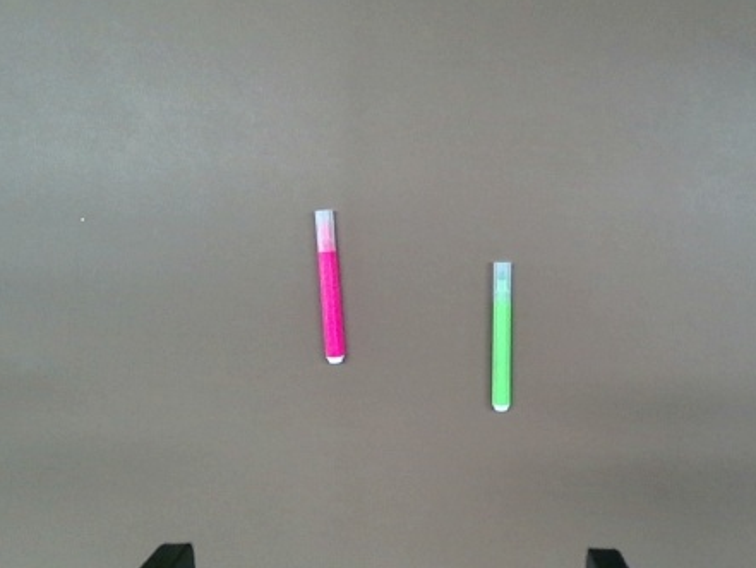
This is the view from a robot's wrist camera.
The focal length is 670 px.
<question>To crop this photo so the pink pen located at (324, 217) is cut out but the green pen located at (503, 270) stays in, which side should be trimmed: right or left?</question>
<answer>Left.</answer>
<question>Which direction would be a mistaken instruction for sliding from the green pen located at (503, 270) over to the pink pen located at (324, 217) in this image, left or right?</question>
<answer>Right.</answer>
